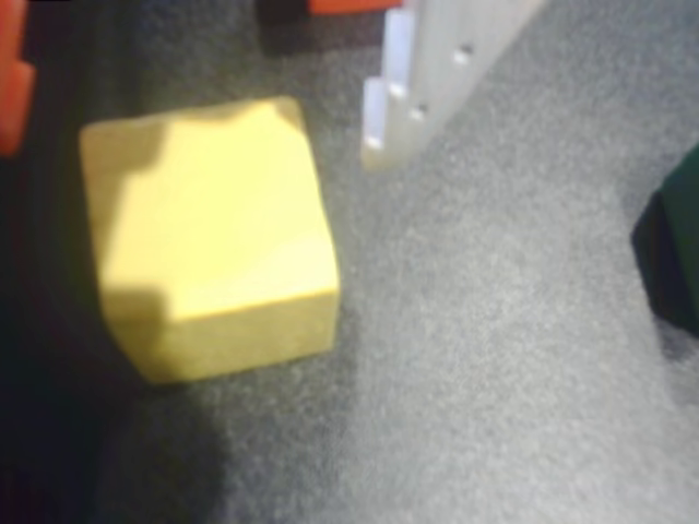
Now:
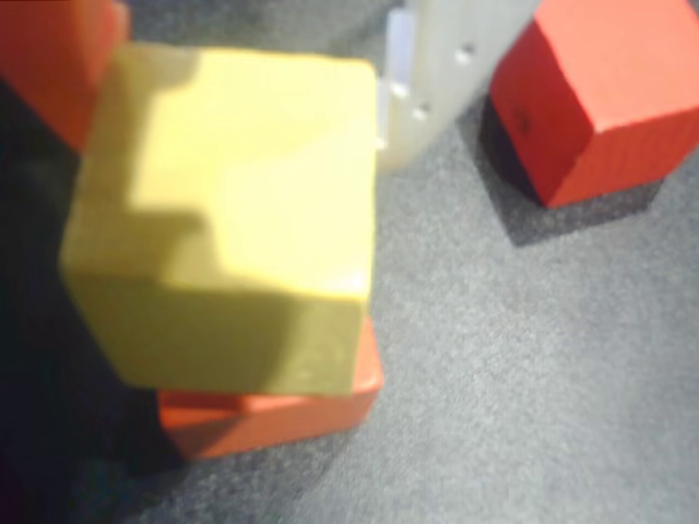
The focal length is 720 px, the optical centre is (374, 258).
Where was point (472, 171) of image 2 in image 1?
out of view
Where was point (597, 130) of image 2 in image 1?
out of view
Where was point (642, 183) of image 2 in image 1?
out of view
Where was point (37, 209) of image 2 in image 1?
out of view
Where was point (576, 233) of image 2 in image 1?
out of view
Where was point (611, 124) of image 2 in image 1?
out of view
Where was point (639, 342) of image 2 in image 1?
out of view
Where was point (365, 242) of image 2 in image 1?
moved
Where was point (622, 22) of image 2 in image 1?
out of view
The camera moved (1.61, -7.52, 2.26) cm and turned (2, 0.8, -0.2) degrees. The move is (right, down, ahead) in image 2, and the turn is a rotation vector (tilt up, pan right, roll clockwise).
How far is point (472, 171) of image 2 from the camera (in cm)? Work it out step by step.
Same point in image 1: out of view, so can't triangulate
Depth by eye: about 15.4 cm
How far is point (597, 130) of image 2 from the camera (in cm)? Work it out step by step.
Same point in image 1: out of view, so can't triangulate
Depth by eye: about 12.5 cm
